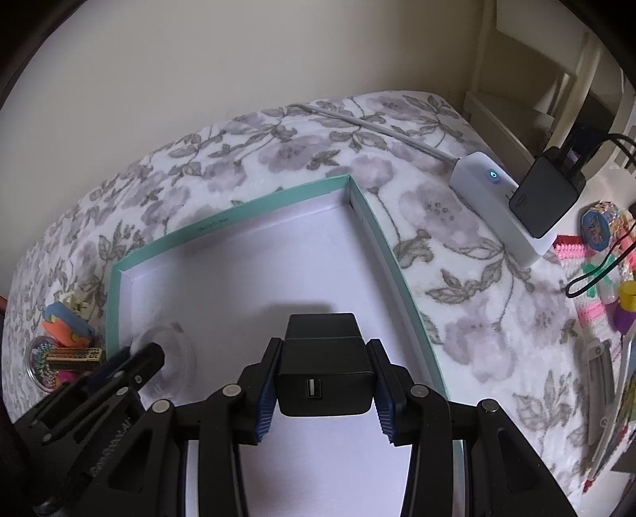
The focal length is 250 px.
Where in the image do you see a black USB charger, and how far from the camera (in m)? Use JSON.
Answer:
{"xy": [324, 378], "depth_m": 0.091}

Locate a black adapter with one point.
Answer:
(545,199)

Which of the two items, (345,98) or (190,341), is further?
(345,98)

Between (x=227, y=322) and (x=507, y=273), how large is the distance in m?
0.23

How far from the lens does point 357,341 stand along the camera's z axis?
0.360ft

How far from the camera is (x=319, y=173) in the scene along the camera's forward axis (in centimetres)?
22.0

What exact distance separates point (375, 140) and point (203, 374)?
0.28 m

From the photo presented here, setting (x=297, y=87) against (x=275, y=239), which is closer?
(x=275, y=239)

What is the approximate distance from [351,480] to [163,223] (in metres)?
0.29

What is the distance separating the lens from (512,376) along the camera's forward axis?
133mm

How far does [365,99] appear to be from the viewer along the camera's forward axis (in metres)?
0.28

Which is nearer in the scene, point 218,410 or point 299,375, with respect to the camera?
point 218,410

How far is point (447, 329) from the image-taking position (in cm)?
15.6

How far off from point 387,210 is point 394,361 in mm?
123

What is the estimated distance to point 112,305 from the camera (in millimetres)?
157

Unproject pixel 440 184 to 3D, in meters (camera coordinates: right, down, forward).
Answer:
(0.115, -0.093, 0.205)

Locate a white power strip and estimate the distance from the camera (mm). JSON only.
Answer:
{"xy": [501, 207], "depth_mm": 162}

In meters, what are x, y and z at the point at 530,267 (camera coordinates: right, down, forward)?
(0.192, -0.012, 0.165)

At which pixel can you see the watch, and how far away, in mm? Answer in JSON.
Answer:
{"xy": [177, 346], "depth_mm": 157}

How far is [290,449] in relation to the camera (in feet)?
0.43

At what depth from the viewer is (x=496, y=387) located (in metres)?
0.13
